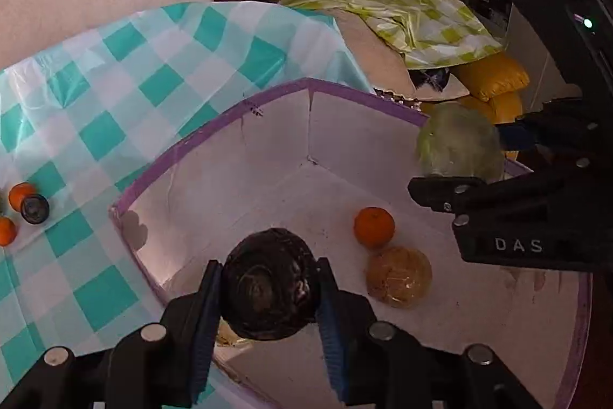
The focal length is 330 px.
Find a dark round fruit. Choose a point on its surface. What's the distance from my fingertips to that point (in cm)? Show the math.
Where the fingertips would meet: at (268, 275), depth: about 13.1 cm
Dark round fruit: at (269, 285), depth: about 10.3 cm
Ahead = object depth - fingertip depth = 10.3 - 13.1 = -2.8 cm
Right of the fingertips: about 0.0 cm
Down from the fingertips: about -0.4 cm
Distance = sqrt(ahead^2 + right^2 + down^2) = sqrt((-2.8)^2 + 0.0^2 + (-0.4)^2) = 2.8 cm
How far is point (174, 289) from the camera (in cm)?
28.6
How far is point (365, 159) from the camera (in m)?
0.344
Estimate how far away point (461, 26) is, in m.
0.894
